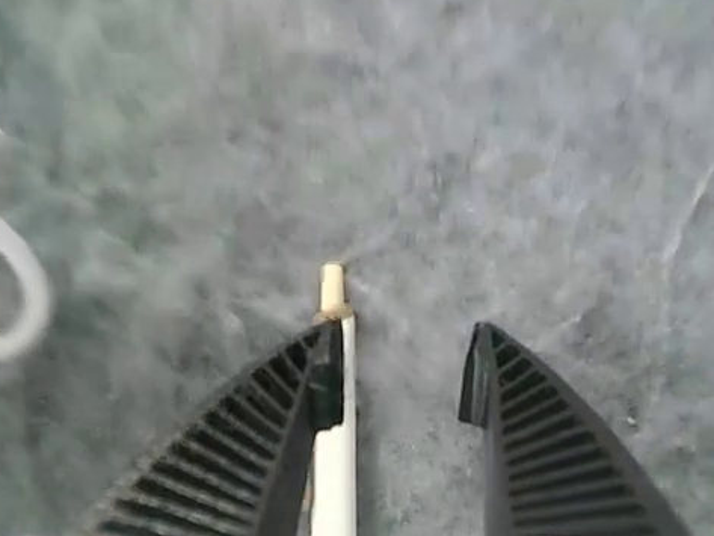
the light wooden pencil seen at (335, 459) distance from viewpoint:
6.5 inches
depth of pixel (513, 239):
7.2 inches
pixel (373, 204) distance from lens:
7.4 inches
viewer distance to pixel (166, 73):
8.2 inches
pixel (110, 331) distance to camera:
7.4 inches
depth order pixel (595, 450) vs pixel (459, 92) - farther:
Pixel (459, 92)
